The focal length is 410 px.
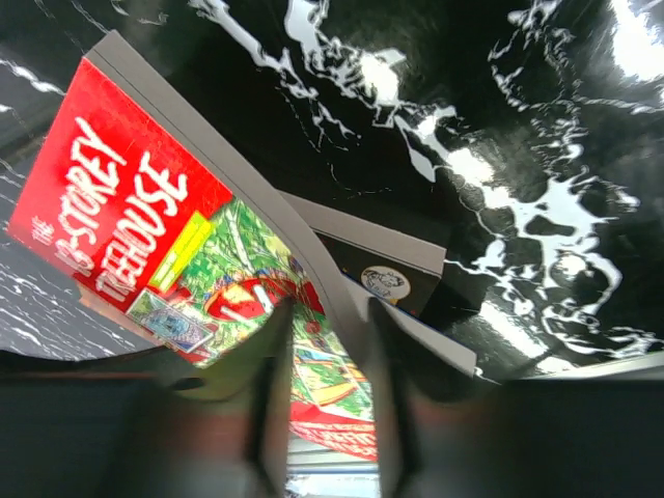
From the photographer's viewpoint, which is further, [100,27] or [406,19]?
[100,27]

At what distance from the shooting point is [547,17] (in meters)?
0.112

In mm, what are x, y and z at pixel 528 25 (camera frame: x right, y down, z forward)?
(55, -65, 115)

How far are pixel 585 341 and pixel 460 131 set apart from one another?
12.7 cm

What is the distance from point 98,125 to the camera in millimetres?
121

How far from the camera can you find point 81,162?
13.2cm

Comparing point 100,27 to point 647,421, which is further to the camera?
point 100,27

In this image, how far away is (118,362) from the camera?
0.226 metres

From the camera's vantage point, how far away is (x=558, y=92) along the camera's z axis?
12.4 centimetres

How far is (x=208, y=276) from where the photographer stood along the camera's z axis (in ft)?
0.506

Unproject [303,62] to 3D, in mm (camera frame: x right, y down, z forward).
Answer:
(-12, -69, 145)

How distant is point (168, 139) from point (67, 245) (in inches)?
3.26

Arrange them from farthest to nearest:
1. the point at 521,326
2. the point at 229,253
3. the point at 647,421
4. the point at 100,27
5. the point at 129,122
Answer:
the point at 521,326
the point at 100,27
the point at 229,253
the point at 129,122
the point at 647,421

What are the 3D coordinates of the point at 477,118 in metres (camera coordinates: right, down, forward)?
(0.048, -0.046, 0.138)

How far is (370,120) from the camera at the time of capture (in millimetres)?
152

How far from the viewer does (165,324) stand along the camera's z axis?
19.0 cm

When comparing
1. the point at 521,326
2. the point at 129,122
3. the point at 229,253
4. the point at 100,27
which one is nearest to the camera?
the point at 129,122

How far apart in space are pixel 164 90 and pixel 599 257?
16.8 cm

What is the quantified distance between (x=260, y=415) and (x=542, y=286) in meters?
0.155

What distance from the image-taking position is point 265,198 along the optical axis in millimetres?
127

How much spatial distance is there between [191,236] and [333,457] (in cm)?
39.7

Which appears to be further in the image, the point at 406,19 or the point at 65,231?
the point at 65,231

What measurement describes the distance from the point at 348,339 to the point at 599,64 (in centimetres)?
11.3
